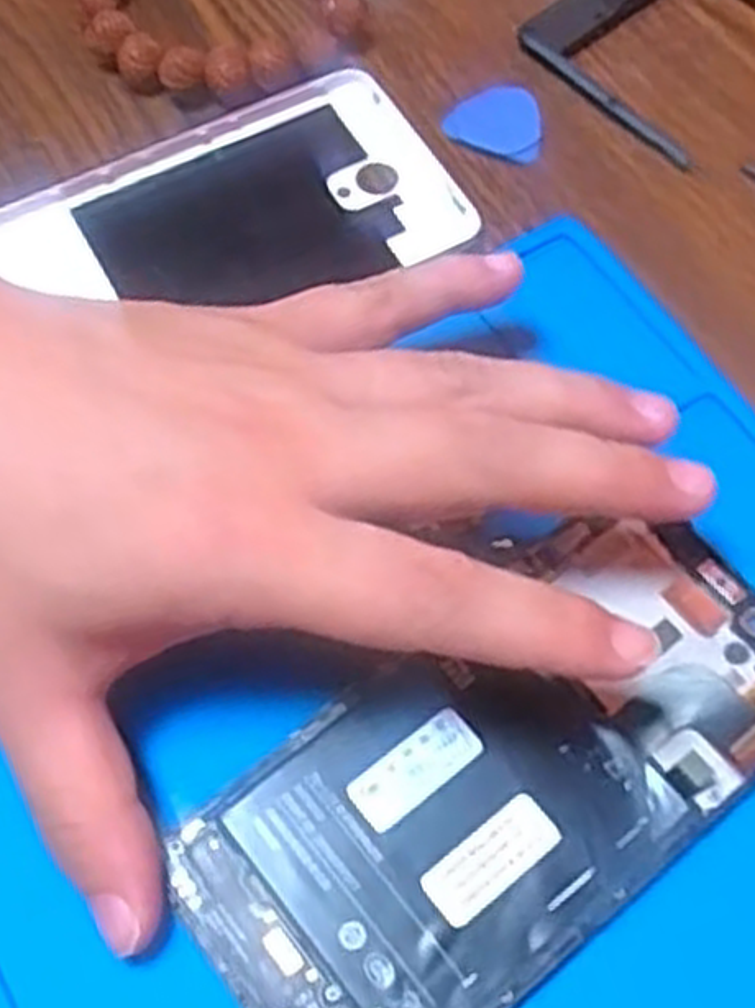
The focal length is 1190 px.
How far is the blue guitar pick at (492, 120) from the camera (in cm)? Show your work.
Edges: (440, 126), (543, 126)
Real size ≈ 3.1 cm
Size in the image = 543 − 440 = 103 px
Depth = focal length × real size ÷ size in the image = 1190 × 3.1 ÷ 103 = 35.8 cm
